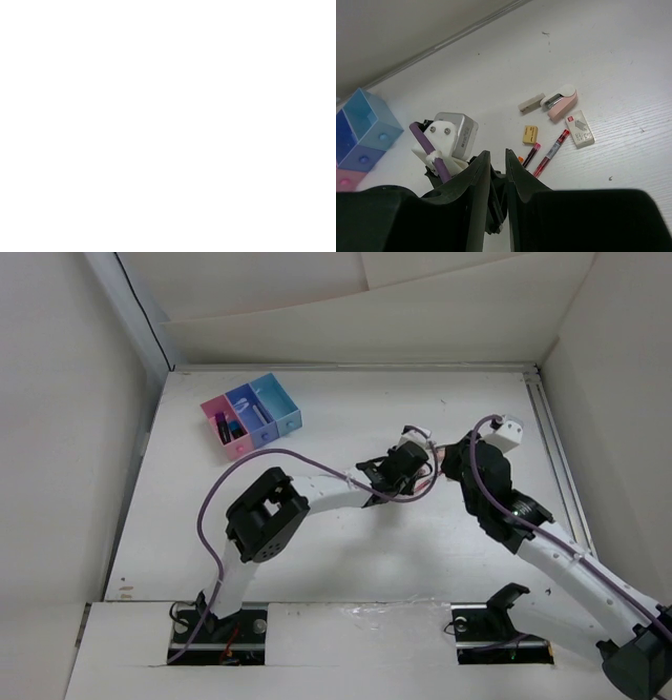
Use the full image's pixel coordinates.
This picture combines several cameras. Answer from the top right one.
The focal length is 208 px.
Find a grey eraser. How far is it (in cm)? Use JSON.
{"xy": [531, 103], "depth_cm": 38.6}
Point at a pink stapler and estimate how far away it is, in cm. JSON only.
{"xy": [560, 103], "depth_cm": 35.8}
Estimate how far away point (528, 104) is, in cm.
38.9
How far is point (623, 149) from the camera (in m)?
0.317
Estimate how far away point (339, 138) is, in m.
0.562
